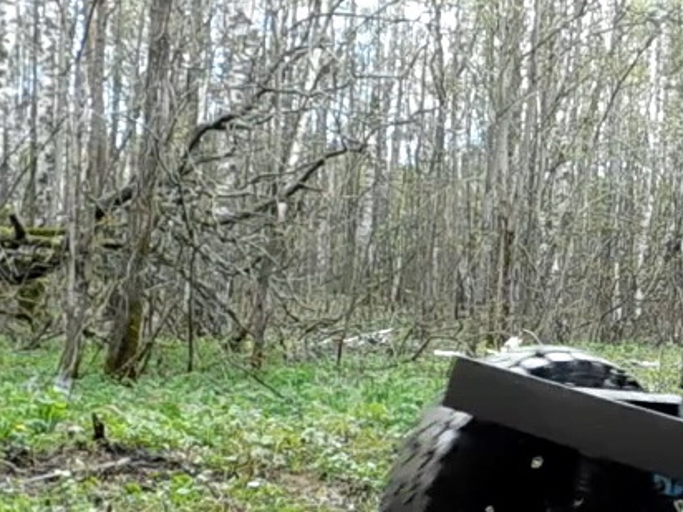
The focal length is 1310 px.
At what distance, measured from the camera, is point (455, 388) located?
4.33 metres

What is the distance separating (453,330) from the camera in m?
14.9

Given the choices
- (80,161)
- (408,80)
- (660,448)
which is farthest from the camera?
(408,80)

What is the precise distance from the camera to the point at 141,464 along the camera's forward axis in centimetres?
724

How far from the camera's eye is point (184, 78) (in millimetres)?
10585

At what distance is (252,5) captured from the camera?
1905cm

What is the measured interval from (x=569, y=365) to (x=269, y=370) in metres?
7.30

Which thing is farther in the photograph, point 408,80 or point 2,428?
point 408,80

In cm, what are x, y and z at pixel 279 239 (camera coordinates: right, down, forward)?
(-52, -14, 1191)

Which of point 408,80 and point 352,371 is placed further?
point 408,80

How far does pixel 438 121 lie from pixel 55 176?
5.51 metres

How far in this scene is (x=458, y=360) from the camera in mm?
4235

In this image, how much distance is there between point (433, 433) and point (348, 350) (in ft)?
30.6

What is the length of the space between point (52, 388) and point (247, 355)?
289cm

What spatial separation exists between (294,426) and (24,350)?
4628mm

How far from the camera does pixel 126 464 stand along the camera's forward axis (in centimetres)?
716

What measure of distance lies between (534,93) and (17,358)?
6139 millimetres

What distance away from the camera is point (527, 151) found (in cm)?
1478

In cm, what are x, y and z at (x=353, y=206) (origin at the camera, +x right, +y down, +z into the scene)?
(21, -70, 1893)

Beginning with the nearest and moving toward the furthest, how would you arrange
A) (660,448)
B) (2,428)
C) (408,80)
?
(660,448) < (2,428) < (408,80)

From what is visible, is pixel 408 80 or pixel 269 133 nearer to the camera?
pixel 269 133

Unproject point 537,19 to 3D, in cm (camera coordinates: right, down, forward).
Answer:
(227, -275, 1521)

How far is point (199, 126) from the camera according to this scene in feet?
35.7
